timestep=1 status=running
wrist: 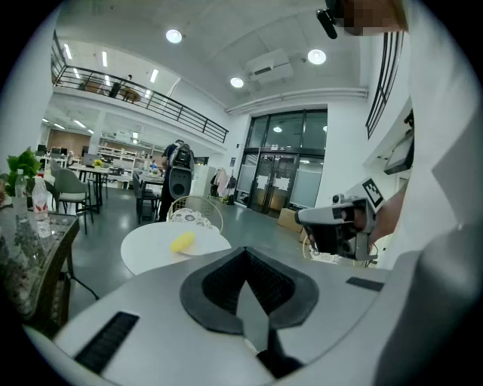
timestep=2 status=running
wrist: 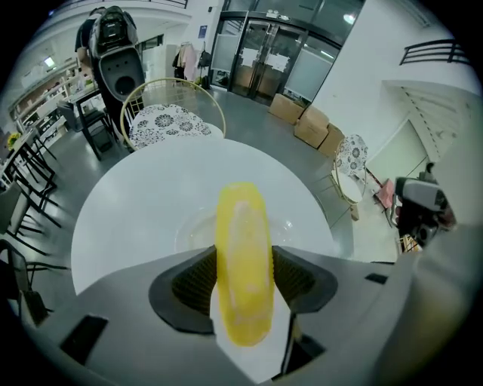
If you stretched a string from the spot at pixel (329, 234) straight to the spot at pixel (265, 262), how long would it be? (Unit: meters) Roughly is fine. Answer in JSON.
{"value_m": 0.2}

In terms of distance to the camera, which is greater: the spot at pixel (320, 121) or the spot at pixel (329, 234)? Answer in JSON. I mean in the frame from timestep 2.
{"value": "spot at pixel (320, 121)"}

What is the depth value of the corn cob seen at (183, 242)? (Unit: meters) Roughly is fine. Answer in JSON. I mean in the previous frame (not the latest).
{"value_m": 0.4}

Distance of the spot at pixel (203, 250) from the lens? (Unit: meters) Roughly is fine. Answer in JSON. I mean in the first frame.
{"value_m": 0.4}

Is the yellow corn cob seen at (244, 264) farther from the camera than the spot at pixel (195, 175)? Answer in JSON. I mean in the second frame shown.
{"value": false}

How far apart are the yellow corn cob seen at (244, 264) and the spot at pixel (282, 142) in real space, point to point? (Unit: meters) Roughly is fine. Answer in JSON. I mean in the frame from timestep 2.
{"value_m": 2.2}

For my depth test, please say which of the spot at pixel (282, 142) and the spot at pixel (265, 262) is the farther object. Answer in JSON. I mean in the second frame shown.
{"value": "spot at pixel (282, 142)"}

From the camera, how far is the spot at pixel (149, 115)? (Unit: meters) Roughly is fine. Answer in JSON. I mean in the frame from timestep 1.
{"value_m": 2.8}

